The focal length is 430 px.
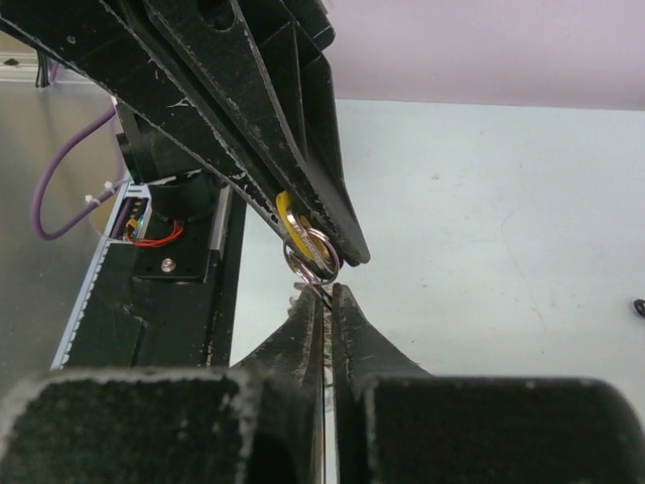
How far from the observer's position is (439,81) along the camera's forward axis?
2.349ft

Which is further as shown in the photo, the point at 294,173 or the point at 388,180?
the point at 388,180

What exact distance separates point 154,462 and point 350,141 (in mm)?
593

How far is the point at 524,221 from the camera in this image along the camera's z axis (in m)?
0.521

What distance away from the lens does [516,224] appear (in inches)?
20.38

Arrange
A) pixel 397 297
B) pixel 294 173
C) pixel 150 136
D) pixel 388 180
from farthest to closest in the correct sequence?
pixel 388 180 → pixel 397 297 → pixel 150 136 → pixel 294 173

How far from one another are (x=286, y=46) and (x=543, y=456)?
13.5cm

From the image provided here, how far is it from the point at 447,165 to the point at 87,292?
1.491ft

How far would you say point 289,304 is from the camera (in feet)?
1.432

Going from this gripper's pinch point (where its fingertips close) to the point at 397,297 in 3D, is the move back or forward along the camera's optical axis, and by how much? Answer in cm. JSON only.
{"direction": "forward", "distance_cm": 29.7}

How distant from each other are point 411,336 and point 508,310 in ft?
0.361

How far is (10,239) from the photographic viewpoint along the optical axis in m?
0.470

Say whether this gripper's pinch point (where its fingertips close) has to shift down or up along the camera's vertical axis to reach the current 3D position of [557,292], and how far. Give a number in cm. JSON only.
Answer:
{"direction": "down", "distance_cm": 3.7}

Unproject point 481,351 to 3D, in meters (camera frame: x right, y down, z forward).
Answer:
(0.153, 0.105, 0.412)

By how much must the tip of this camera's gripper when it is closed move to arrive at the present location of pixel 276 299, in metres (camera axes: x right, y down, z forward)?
(-0.048, 0.041, 0.289)

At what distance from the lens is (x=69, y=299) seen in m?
0.426

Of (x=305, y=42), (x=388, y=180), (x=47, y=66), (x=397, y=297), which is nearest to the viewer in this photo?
(x=305, y=42)

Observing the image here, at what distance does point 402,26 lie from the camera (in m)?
0.647

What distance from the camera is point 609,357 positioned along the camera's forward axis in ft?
1.358

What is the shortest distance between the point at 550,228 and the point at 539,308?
122mm

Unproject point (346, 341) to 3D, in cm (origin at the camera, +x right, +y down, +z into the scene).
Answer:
(0.5, 2.1, 9.3)

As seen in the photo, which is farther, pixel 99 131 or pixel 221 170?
pixel 99 131

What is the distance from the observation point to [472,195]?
54.6 cm

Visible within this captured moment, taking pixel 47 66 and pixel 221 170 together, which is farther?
pixel 47 66

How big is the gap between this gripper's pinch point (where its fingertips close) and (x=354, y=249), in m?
0.024

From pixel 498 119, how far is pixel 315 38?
577 millimetres

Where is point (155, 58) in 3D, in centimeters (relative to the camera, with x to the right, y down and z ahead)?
(-4.1, -4.5, 10.6)
